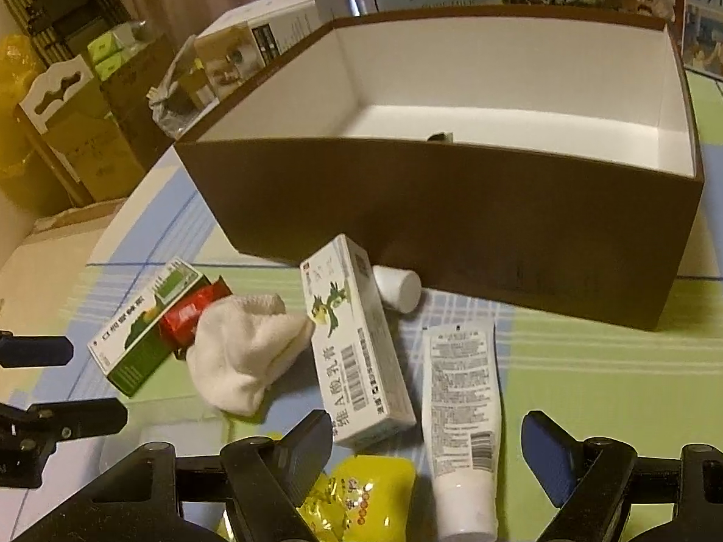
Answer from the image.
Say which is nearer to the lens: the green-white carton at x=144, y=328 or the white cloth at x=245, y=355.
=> the white cloth
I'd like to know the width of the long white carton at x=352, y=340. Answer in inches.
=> about 1.8 inches
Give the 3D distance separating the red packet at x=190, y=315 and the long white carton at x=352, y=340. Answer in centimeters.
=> about 13.4 centimeters
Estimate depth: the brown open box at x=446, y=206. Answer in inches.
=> about 9.4 inches
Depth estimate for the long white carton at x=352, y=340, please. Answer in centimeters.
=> about 24.6 centimeters
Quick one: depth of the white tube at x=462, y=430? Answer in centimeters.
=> about 22.7 centimeters
